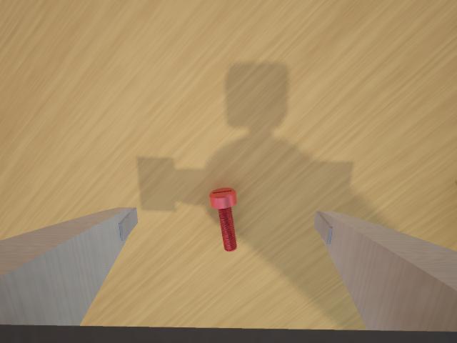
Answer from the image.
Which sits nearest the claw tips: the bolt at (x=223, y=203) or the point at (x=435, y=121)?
The bolt at (x=223, y=203) is the closer one.

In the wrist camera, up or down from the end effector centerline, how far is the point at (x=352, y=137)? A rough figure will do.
Moving 33 mm up aligns it.

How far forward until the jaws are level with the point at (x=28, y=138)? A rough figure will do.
About 56 mm, forward only.

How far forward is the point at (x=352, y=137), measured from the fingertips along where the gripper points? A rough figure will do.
About 54 mm along the axis.

